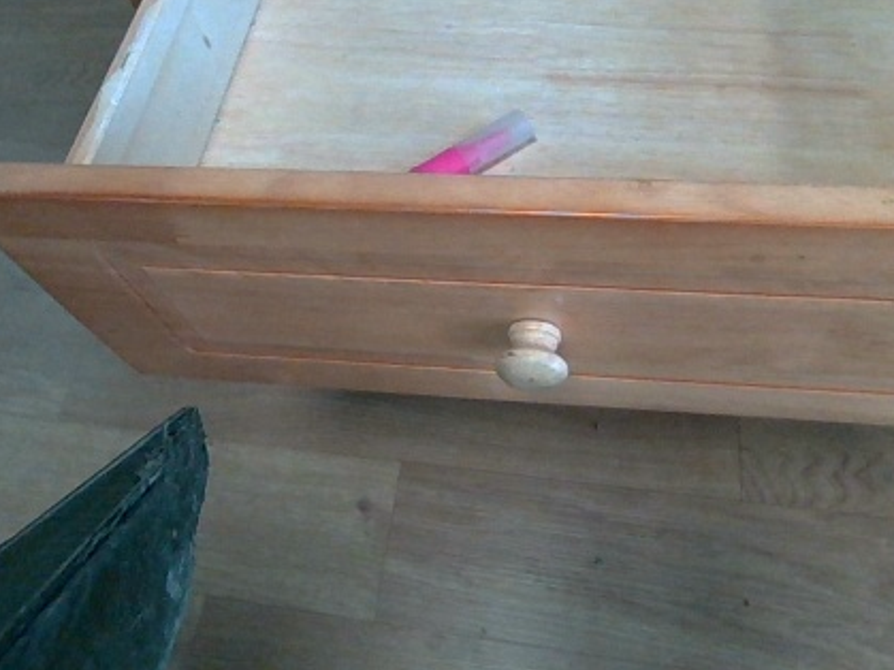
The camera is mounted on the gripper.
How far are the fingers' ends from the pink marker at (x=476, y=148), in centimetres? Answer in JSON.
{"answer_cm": 28.3}
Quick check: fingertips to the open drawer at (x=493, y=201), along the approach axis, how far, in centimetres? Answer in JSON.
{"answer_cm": 13.5}
